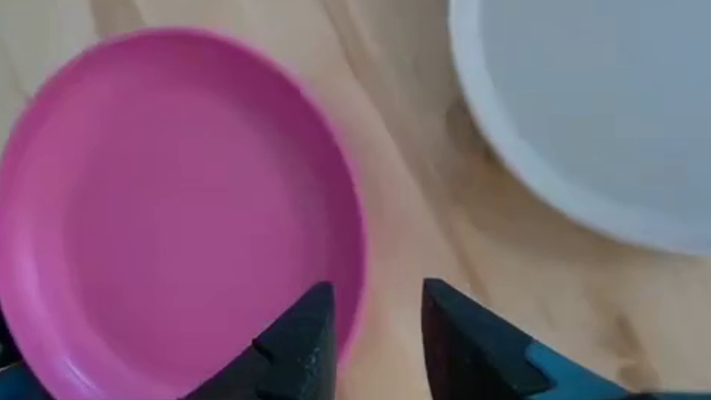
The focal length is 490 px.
the beige plate seen at 643,96 in-plane fingertip correction = 10.9 cm to the right and 3.3 cm up
the magenta plate seen at 175,217 fingertip range = 16.9 cm
camera-to-beige plate seen at 643,96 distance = 19.0 cm
